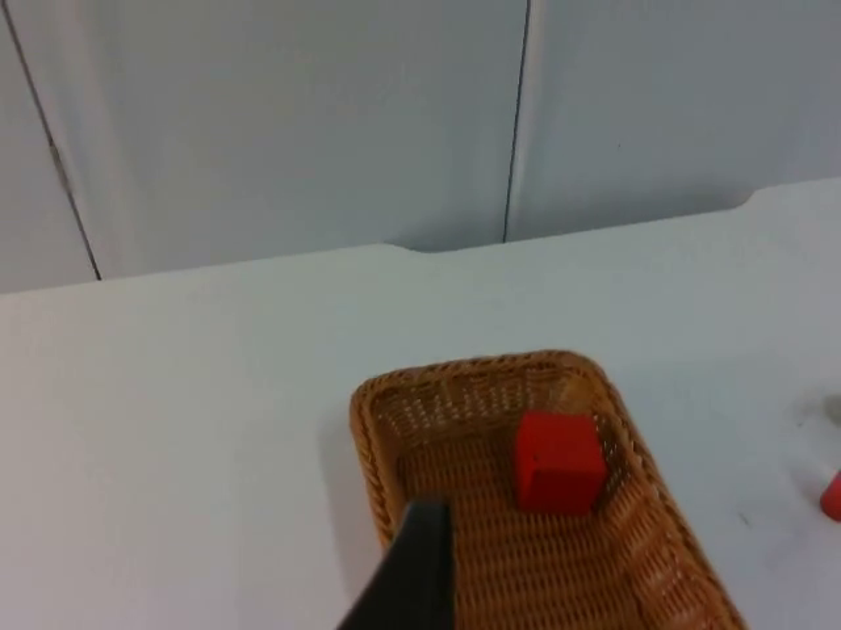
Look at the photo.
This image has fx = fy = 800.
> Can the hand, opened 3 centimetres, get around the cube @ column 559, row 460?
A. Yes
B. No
B. No
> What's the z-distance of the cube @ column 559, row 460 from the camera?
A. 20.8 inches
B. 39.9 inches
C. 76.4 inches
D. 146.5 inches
A. 20.8 inches
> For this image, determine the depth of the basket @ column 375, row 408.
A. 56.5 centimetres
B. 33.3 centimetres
A. 56.5 centimetres
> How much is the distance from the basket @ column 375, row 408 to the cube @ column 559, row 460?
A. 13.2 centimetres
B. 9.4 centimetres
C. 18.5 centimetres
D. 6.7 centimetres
A. 13.2 centimetres
